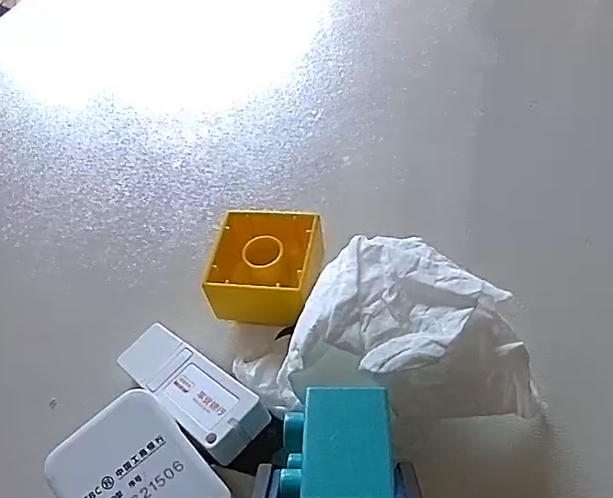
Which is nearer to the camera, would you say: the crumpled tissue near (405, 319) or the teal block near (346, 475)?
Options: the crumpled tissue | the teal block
the teal block
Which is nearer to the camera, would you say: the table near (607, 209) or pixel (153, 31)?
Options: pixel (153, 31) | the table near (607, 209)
the table near (607, 209)
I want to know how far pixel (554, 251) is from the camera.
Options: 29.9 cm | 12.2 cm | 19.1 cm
19.1 cm
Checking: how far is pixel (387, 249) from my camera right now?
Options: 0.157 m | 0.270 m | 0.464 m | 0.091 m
0.157 m
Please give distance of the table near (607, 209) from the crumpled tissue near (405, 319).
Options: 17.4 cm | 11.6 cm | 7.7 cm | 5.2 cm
11.6 cm
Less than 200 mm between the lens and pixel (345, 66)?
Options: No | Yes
No
